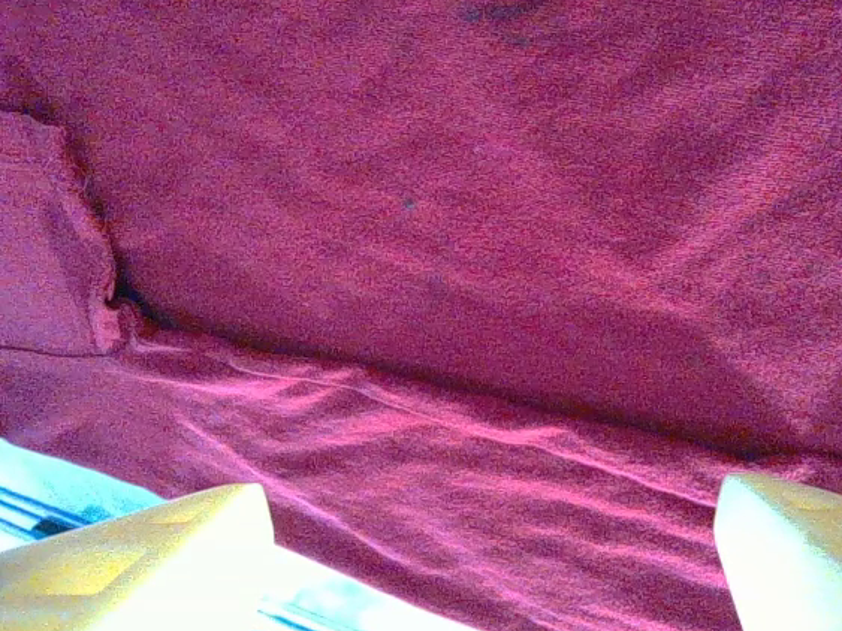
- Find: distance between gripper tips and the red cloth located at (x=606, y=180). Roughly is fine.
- Distance is 8 centimetres.
